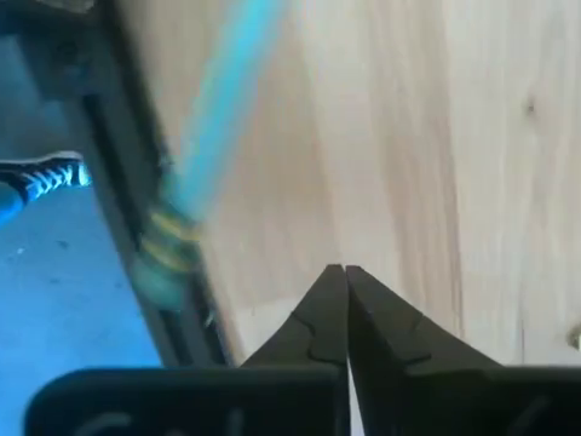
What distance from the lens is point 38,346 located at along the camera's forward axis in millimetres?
922

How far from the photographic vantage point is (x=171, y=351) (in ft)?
0.49

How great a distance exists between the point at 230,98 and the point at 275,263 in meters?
0.06

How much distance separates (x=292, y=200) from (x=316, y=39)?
0.173 feet

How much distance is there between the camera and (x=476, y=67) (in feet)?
0.41

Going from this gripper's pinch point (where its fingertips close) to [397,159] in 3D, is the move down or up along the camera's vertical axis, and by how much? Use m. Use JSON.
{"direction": "up", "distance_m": 0.038}

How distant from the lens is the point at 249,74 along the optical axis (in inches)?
4.91

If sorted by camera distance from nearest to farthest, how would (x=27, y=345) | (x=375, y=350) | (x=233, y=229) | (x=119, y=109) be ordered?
(x=375, y=350)
(x=119, y=109)
(x=233, y=229)
(x=27, y=345)

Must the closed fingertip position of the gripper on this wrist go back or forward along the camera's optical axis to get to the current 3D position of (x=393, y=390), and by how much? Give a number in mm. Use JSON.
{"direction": "back", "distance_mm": 46}

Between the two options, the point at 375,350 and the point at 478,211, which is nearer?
the point at 375,350

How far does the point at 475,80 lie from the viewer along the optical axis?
0.416 ft

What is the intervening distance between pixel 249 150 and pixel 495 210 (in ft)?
0.30

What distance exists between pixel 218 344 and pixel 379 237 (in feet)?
0.24

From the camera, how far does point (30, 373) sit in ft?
3.11

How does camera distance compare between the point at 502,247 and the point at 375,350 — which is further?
the point at 502,247

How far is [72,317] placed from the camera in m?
0.89

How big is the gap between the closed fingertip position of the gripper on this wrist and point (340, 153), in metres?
0.05

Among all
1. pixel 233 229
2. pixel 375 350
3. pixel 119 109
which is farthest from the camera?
pixel 233 229

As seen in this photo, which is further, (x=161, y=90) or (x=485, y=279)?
(x=485, y=279)

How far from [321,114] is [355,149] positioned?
1.7cm

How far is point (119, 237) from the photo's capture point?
0.14 metres

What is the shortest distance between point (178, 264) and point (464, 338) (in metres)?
0.12

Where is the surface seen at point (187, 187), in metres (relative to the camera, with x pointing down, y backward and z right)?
(-0.010, -0.135, -0.035)

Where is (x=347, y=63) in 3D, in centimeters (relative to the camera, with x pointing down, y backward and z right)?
(-4.9, -12.4, 1.9)

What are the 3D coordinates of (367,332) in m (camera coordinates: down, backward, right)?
(0.022, -0.077, 0.015)

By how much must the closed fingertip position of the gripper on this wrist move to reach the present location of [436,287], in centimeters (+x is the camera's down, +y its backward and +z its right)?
(0.9, -4.2, 4.0)

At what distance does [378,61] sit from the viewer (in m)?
0.12
